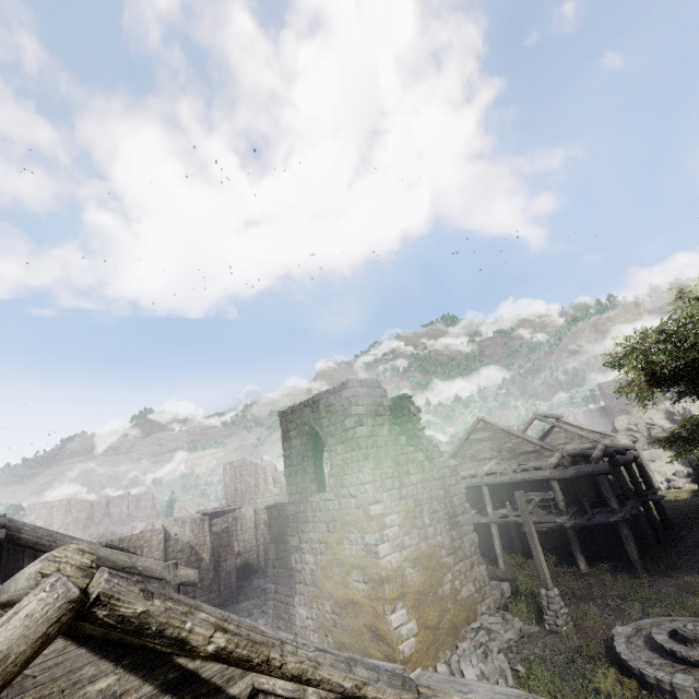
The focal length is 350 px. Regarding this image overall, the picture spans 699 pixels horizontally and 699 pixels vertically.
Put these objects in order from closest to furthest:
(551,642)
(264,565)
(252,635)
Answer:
(252,635), (551,642), (264,565)

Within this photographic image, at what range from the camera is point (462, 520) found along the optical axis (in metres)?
15.5

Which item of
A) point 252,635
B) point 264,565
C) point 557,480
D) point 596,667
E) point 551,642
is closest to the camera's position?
point 252,635

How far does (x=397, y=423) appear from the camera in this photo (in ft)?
63.9

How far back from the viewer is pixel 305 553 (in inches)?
611

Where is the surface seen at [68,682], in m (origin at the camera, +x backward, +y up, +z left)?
(-6.00, -5.71, 4.83)

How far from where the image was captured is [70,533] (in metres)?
60.2

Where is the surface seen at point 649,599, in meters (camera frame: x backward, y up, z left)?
(-13.75, -9.82, -11.79)

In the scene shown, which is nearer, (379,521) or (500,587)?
(379,521)

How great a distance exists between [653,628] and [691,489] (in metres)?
23.1

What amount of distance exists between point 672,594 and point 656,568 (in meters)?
3.27

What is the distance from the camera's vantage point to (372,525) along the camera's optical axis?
12.6 m

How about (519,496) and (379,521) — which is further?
(519,496)

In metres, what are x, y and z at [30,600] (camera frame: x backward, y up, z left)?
(-2.91, -2.09, 2.66)

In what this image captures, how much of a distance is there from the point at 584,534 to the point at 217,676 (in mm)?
20433

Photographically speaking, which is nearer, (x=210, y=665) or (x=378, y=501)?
(x=210, y=665)

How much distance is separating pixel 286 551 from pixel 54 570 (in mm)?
18086

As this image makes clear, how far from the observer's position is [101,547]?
1172 centimetres

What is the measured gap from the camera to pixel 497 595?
15.8m

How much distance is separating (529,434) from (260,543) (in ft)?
206

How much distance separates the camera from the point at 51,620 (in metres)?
2.87

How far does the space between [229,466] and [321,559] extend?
39.5m

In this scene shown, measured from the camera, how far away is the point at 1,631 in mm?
2705
